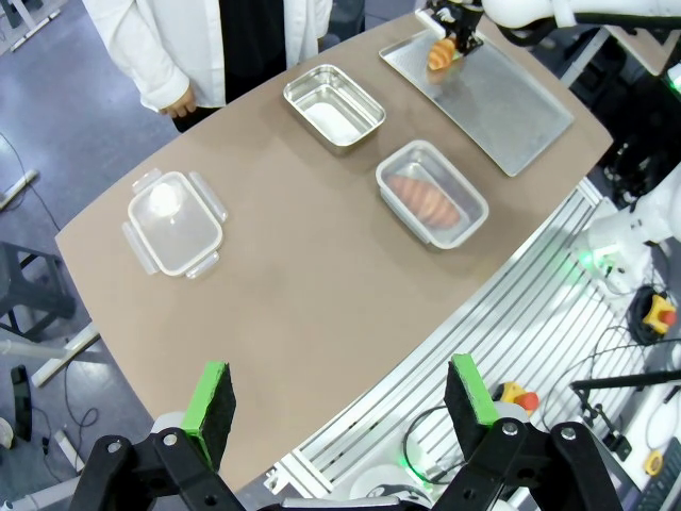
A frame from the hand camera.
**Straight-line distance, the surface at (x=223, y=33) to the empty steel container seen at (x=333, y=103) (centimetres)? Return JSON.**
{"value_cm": 27.2}

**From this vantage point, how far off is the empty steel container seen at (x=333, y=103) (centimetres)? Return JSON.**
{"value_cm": 74.3}

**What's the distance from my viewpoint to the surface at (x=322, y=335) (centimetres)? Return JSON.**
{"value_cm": 62.1}

